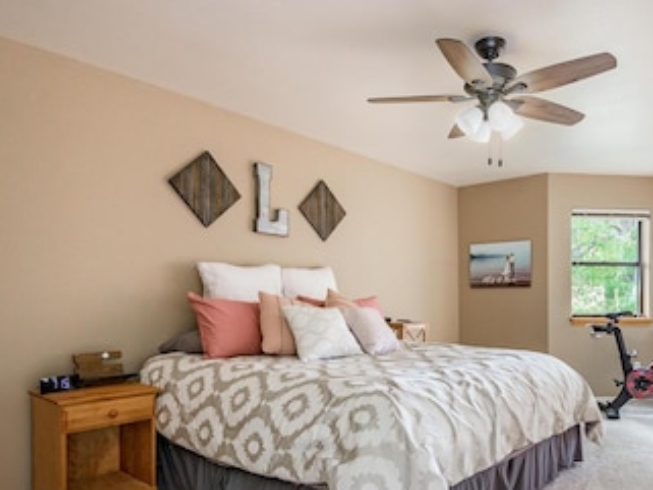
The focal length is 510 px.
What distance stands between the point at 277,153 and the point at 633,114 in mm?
2705

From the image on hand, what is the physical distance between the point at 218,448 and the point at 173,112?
227 centimetres

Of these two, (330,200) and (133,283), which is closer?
(133,283)

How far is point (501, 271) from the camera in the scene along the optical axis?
5563mm

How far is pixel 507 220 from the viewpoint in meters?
5.59

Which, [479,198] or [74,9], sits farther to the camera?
[479,198]

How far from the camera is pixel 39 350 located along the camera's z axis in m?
3.06

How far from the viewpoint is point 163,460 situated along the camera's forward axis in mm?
2923

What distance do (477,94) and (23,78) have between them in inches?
95.1

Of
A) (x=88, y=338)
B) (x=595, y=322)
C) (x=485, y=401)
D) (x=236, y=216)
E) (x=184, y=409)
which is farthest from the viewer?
(x=595, y=322)

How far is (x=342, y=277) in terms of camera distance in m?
4.66

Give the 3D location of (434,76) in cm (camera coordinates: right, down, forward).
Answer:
(69, -101, 322)

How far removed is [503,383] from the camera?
247 cm

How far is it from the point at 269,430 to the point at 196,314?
1369mm

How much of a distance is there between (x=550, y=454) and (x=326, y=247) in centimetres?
253

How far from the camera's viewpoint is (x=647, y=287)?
5.09 metres

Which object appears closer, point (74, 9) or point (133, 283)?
point (74, 9)

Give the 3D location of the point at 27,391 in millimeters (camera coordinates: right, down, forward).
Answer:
(-1569, 819, 2982)

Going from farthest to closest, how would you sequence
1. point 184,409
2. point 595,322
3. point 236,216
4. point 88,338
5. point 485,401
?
1. point 595,322
2. point 236,216
3. point 88,338
4. point 184,409
5. point 485,401

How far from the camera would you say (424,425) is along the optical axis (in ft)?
6.31

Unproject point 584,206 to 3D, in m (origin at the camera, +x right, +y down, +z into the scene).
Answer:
(2.84, -0.42, 5.29)

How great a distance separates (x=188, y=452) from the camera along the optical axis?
8.99 feet

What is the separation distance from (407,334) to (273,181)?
1.68 m
